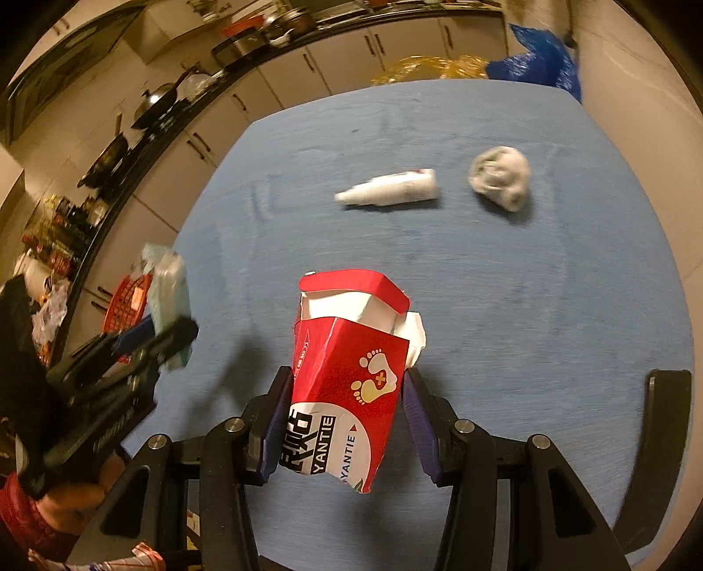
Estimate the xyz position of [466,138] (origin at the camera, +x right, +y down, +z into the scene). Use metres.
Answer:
(0.154, -0.211, 0.273)

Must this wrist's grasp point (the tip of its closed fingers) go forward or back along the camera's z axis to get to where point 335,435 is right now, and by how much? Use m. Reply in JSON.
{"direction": "back", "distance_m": 0.036}

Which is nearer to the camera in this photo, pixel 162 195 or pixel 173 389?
pixel 173 389

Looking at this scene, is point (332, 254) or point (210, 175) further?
point (210, 175)

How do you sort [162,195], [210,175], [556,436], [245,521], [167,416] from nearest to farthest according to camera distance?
[245,521] < [556,436] < [167,416] < [162,195] < [210,175]

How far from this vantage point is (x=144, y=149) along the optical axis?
0.859m

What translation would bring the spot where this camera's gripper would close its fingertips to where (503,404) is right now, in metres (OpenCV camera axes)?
(0.109, 0.035, 0.029)

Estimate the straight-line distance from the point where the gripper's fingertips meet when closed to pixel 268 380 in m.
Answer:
0.126

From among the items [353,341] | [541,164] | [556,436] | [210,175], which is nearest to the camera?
[353,341]

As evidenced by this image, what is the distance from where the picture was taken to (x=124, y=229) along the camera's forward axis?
2.345 feet

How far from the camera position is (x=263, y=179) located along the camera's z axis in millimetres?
371

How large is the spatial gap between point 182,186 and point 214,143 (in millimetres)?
292

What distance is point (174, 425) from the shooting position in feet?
0.798

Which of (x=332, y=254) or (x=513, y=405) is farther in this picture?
(x=332, y=254)

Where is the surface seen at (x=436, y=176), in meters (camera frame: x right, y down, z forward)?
(0.098, -0.138, 0.261)

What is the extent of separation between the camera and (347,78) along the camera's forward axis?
114.5 centimetres

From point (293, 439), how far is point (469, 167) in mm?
303

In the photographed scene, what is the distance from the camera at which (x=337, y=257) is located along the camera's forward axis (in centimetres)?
25.8

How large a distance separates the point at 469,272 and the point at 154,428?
0.395 meters

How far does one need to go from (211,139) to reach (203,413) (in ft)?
4.202

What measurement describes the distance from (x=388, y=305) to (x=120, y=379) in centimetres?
16.6

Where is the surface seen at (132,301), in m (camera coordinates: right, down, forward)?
(-0.461, -0.004, 0.451)

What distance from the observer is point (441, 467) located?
61 mm

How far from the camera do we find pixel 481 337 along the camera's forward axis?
0.601ft

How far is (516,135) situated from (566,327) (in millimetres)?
262

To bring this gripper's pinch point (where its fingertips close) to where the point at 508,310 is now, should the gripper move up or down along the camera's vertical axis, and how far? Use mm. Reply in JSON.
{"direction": "up", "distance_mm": 31}

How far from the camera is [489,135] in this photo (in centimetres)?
26.4
